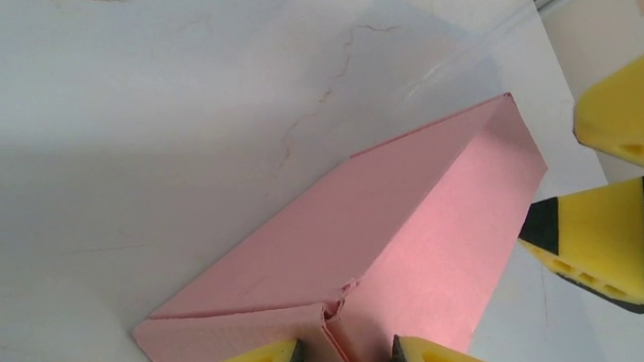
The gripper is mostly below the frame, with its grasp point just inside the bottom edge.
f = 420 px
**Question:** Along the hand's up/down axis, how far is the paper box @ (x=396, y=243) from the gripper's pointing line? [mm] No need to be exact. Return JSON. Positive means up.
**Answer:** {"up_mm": 16}

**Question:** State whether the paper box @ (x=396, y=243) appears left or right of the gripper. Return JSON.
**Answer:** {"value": "right"}

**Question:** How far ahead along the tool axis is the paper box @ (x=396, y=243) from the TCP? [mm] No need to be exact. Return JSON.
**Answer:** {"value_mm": 24}

